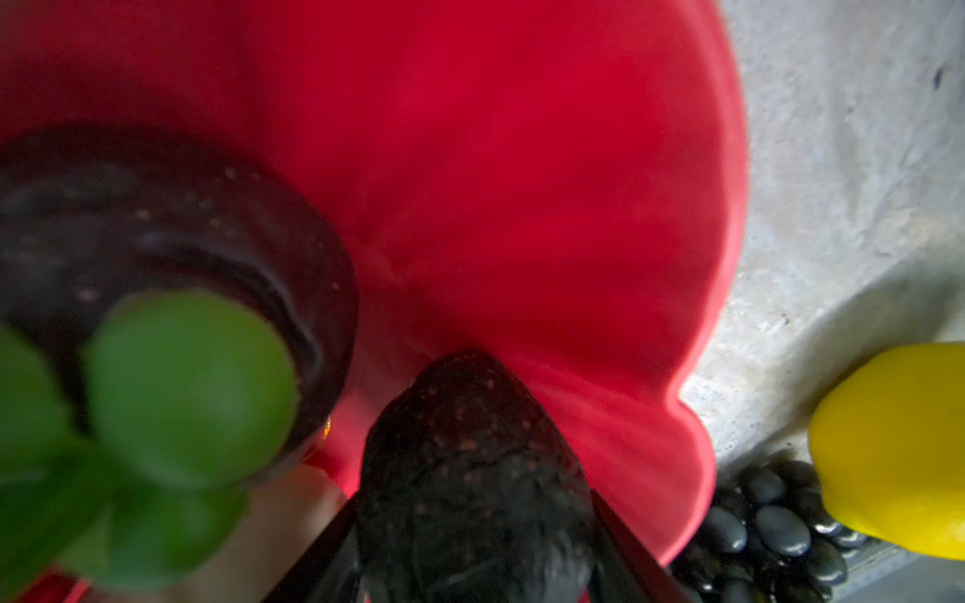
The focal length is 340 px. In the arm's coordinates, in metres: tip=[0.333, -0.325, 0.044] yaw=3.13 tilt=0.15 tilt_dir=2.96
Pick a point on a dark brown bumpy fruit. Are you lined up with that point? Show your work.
Dark brown bumpy fruit: at (470, 459)
Spot straight below the gripper: (459, 415)
Error right in the image ~ -0.002 m
Error up in the image ~ 0.035 m (as if seen from straight overhead; perspective puts the point's pixel below the landing spot)
Image right, in the arm's axes = (cos(yaw), sin(yaw)) = (cos(3.13), sin(3.13)) = (-1.000, 0.012)
Image up, in the arm's axes = (-sin(yaw), cos(yaw)) = (-0.012, -1.000)
Move = error right * image right + error up * image up = -0.002 * (-1.000, 0.012) + 0.035 * (-0.012, -1.000) = (0.002, -0.035) m
New position = tip + move = (0.333, -0.325) + (0.002, -0.035) = (0.335, -0.360) m
Distance to move = sqrt(0.002**2 + (-0.035)**2) = 0.035 m
Lined up (within 0.02 m)? 0.035 >= 0.02, so no
